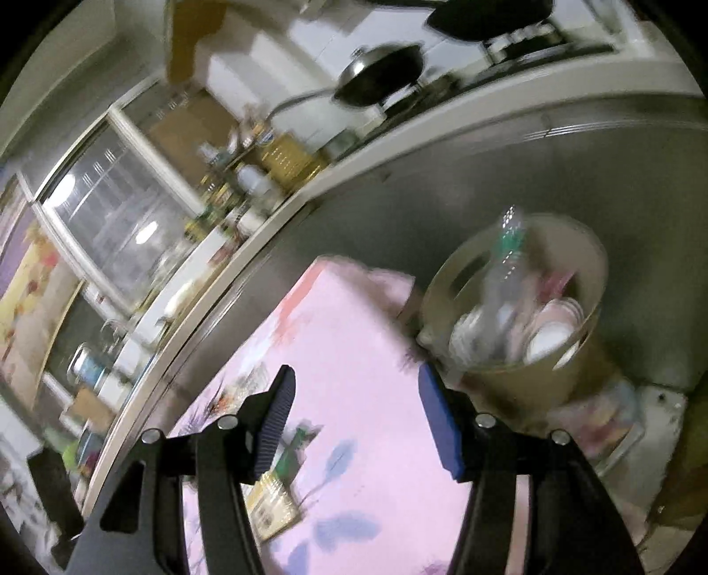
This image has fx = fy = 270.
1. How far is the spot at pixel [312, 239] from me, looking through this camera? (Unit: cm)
About 88.4 cm from the camera.
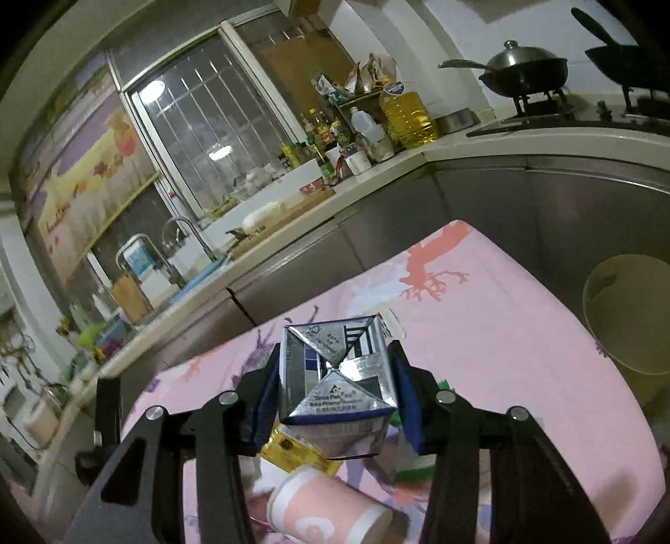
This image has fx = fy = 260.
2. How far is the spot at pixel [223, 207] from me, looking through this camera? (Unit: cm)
About 112.7 cm from the camera.
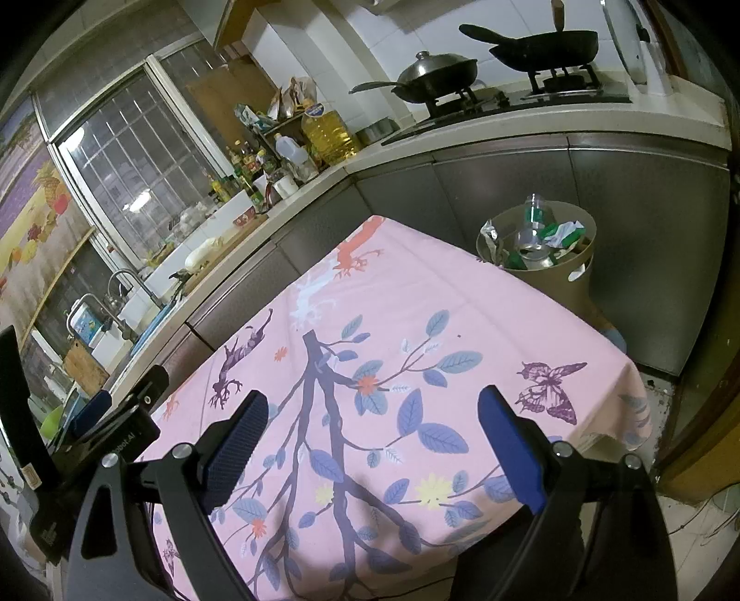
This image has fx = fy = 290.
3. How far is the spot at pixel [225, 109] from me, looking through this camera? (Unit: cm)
About 104.8 cm from the camera.
